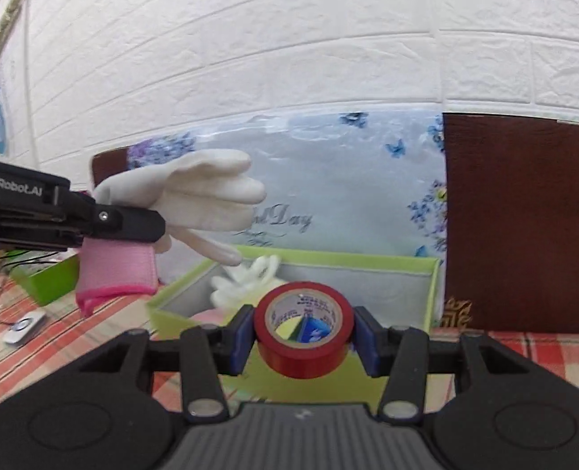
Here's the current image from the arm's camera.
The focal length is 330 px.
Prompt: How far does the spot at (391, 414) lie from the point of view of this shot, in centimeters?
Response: Around 5.5 cm.

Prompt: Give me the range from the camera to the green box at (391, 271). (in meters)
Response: 0.353 m or so.

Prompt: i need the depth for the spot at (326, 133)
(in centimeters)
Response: It's 34.8 cm away.

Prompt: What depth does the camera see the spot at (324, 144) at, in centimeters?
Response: Its depth is about 35.3 cm.

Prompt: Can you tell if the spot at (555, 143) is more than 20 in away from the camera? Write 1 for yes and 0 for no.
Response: 0

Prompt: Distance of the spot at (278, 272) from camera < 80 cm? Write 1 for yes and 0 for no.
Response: 1

